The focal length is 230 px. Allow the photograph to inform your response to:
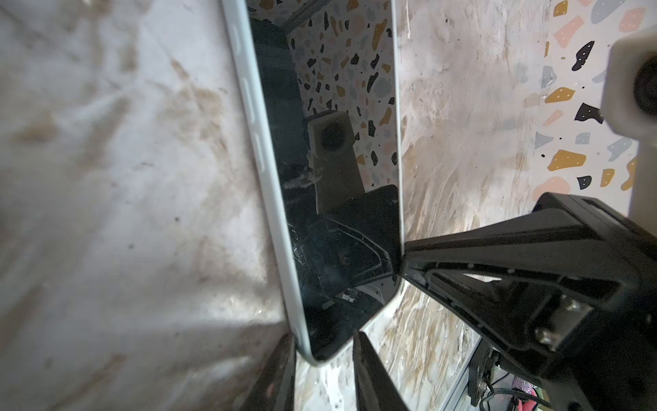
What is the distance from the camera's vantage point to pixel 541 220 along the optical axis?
11.8 cm

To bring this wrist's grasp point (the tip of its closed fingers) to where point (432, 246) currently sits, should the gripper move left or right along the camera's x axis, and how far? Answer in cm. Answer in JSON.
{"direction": "right", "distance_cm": 5.9}

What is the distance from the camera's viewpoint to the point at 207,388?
77 millimetres

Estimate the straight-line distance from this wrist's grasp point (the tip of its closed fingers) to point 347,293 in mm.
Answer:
25

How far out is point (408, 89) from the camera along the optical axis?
0.447ft

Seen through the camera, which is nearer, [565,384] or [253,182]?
[253,182]

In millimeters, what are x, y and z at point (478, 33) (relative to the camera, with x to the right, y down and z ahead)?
(132, -146, 198)

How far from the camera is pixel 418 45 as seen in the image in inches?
5.43

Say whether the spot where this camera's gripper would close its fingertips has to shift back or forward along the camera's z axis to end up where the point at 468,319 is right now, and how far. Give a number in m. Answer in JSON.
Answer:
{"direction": "forward", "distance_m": 0.028}

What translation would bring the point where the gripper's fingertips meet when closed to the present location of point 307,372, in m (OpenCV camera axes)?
(-0.007, 0.016, 0.012)

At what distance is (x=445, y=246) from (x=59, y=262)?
0.142 metres

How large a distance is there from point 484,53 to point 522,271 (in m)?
0.208

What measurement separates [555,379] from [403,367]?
0.292ft

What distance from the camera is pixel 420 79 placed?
5.65 inches

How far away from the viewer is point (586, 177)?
0.465 m

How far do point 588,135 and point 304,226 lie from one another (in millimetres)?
650

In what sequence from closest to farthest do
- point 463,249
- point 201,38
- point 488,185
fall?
point 201,38 → point 463,249 → point 488,185

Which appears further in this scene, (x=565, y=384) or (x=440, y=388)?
(x=440, y=388)

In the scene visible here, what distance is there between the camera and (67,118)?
50 mm

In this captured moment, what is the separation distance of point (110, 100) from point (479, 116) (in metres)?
0.268

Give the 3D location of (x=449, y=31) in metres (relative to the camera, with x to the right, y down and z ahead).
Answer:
(0.088, -0.122, 0.163)

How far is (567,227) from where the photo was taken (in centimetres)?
11.0

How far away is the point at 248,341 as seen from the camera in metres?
0.084

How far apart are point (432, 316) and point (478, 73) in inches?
8.10

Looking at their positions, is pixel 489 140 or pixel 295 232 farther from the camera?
pixel 489 140

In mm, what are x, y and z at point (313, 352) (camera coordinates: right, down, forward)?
(-5, 52, 95)

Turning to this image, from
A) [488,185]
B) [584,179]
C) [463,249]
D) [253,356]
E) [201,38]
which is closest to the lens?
[201,38]
